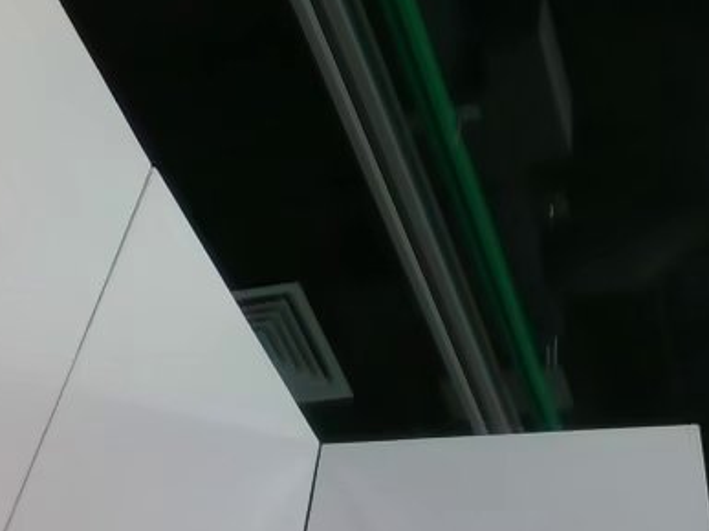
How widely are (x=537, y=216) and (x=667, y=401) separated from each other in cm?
89.4

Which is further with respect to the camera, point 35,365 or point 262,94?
point 262,94

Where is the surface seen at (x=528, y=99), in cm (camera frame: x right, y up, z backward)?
(39.7, 37.9, -253.4)

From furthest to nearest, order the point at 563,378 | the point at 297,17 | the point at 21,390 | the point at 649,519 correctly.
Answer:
the point at 563,378 > the point at 297,17 > the point at 649,519 > the point at 21,390

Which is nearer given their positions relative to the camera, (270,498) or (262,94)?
(270,498)

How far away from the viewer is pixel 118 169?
855 mm

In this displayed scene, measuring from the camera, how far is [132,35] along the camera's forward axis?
91.33 inches

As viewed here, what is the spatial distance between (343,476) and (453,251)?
63.89 inches

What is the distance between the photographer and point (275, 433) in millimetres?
1056

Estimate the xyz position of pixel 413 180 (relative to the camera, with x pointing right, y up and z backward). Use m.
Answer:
(0.133, 0.194, -2.531)

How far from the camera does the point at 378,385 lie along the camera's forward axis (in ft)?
10.125

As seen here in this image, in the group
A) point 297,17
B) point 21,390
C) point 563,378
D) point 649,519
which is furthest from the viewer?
point 563,378

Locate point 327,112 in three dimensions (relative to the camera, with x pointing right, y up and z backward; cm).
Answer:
(-6.0, 33.3, -242.1)

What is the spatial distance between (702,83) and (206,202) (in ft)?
3.838

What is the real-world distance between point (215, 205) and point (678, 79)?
1102mm

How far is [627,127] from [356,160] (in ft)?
2.114

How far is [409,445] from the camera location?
1.129 metres

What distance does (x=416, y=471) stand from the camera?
3.634 ft

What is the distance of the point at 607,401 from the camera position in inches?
131.78

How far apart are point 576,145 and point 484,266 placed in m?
0.371

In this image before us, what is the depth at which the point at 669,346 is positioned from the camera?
3161 millimetres

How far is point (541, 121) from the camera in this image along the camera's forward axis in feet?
8.466
